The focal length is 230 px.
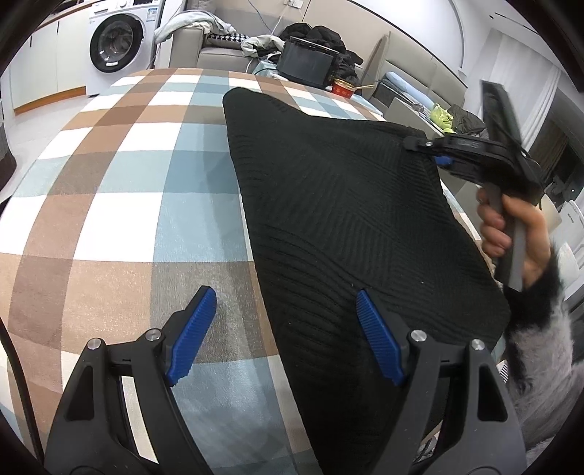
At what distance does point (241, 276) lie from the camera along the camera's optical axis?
150 millimetres

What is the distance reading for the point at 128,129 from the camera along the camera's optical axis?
0.213 meters

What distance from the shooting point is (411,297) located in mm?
149

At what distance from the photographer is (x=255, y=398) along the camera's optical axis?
4.04 inches

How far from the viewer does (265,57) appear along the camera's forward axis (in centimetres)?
115.6

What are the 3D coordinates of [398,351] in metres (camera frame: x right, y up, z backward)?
(0.040, -0.042, -0.066)

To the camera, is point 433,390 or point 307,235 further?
point 307,235

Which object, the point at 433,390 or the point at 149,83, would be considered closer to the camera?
the point at 433,390

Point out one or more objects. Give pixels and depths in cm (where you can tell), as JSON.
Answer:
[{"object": "black box", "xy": [307, 69], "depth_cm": 82.9}, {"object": "checked tablecloth", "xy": [127, 201], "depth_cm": 15.5}, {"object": "red bowl", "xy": [343, 87], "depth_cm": 87.8}, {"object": "washing machine", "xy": [116, 41]}, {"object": "fuzzy grey sleeve", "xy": [540, 346]}, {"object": "black ribbed knit garment", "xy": [328, 201], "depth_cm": 16.7}]

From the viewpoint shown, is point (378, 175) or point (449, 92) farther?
point (449, 92)

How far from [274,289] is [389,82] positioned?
9.192 feet

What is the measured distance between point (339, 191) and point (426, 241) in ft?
0.345

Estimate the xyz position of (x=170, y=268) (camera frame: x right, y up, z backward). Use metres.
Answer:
(-0.078, -0.024, -0.136)

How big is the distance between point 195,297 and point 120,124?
0.897ft

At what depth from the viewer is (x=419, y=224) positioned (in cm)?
20.5

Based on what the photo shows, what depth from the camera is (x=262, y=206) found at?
0.487ft

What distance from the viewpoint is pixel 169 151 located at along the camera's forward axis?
8.15 inches

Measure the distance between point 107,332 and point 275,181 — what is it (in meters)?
0.154
